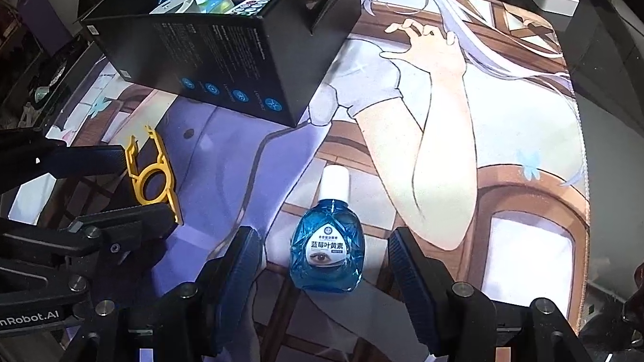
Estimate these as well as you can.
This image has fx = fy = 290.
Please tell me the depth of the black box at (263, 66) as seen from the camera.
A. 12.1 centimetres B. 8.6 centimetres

A.

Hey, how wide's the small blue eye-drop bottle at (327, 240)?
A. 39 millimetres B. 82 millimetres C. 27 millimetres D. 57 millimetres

C.

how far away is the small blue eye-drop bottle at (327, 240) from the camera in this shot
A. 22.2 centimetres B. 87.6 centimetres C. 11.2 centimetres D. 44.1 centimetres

C.

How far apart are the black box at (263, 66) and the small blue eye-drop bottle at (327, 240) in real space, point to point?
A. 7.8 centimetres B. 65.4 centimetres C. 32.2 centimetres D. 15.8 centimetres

A.

